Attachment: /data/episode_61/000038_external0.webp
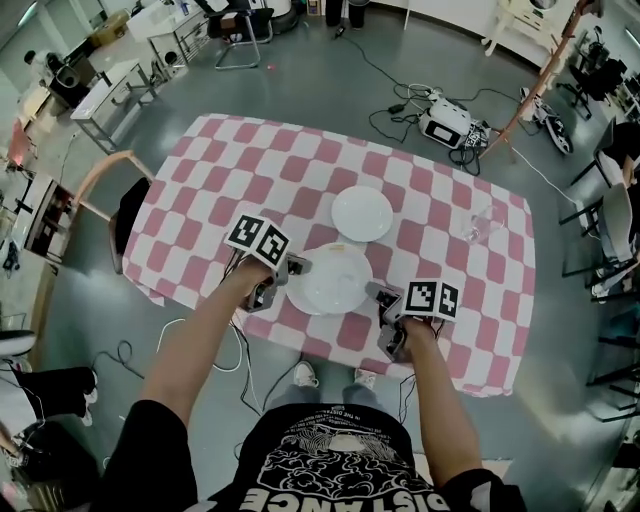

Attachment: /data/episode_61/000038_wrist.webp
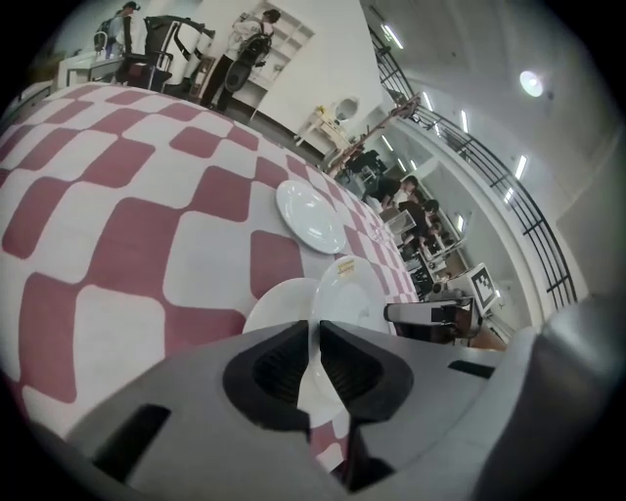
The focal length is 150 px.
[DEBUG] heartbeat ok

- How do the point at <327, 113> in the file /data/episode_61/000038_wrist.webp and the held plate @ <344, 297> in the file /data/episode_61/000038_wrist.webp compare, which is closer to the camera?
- The held plate @ <344, 297> in the file /data/episode_61/000038_wrist.webp
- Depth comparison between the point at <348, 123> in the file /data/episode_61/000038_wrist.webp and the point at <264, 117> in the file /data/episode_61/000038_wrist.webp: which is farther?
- The point at <348, 123> in the file /data/episode_61/000038_wrist.webp
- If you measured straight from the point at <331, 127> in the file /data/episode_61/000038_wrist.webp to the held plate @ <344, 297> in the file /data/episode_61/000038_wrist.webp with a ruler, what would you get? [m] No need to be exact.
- 3.5m
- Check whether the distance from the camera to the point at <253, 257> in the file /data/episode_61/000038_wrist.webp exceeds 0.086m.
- Yep
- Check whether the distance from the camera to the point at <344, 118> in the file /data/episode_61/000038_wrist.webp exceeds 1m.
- Yep
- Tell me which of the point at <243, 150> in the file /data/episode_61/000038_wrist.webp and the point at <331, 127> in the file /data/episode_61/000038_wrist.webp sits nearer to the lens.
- The point at <243, 150> in the file /data/episode_61/000038_wrist.webp
